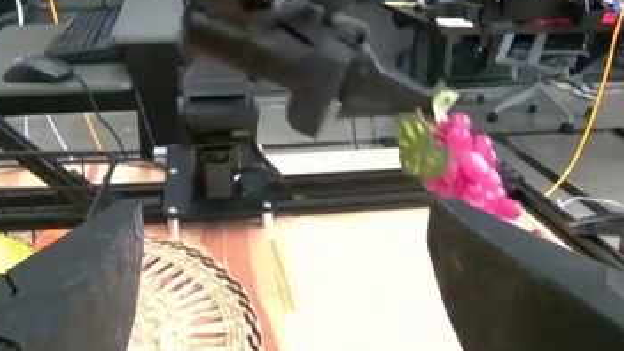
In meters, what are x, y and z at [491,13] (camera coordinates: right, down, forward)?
(0.684, -0.625, 2.246)

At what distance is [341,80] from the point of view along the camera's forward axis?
0.400m

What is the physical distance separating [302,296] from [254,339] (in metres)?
0.080

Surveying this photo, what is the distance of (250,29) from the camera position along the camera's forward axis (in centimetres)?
42.8

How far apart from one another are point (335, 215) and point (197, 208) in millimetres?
160

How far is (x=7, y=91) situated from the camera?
89.6cm

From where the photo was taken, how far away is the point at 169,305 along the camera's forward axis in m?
0.503

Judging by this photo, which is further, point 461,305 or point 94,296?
point 461,305

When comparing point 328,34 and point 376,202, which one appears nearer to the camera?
point 328,34

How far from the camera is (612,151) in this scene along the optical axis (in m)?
3.130

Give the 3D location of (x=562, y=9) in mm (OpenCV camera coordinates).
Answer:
(957, -641, 2279)

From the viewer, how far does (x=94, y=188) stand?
62.4 centimetres

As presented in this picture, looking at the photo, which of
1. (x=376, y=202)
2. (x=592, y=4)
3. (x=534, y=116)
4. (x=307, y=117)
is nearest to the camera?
(x=307, y=117)

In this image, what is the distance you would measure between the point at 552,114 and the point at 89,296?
12.414 ft

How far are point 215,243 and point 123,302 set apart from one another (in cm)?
52.7

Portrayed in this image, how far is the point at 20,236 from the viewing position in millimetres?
594

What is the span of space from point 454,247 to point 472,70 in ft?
12.031

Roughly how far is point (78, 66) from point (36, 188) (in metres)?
0.437

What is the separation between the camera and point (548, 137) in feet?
10.769

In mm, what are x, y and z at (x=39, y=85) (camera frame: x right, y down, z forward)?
(-455, -148, 904)

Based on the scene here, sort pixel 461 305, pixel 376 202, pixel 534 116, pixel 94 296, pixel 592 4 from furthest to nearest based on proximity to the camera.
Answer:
pixel 534 116 → pixel 592 4 → pixel 376 202 → pixel 461 305 → pixel 94 296

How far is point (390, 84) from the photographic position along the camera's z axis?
16.11 inches

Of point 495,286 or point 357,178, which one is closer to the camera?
point 495,286
